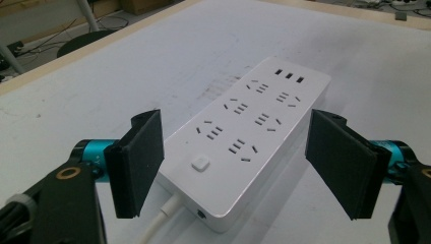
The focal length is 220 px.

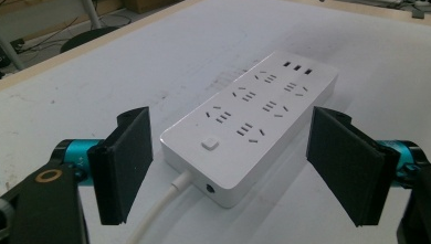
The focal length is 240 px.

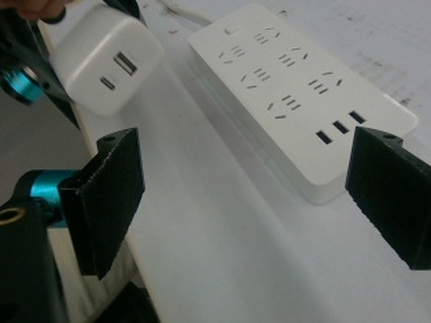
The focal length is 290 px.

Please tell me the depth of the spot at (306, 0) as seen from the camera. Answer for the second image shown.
57cm
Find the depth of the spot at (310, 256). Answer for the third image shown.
19cm
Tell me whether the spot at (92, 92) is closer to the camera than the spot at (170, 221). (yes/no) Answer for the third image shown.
yes
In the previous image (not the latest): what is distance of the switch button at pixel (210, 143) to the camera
21cm
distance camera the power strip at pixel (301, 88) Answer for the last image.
23cm
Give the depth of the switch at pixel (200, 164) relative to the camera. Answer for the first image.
18cm
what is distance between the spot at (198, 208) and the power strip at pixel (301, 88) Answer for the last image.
12cm
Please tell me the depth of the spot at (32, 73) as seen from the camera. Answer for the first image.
36cm
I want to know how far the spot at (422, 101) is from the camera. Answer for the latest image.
23cm
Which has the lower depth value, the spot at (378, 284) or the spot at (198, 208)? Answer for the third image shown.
the spot at (378, 284)
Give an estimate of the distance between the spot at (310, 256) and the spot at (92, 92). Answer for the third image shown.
16cm
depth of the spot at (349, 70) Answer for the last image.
22cm
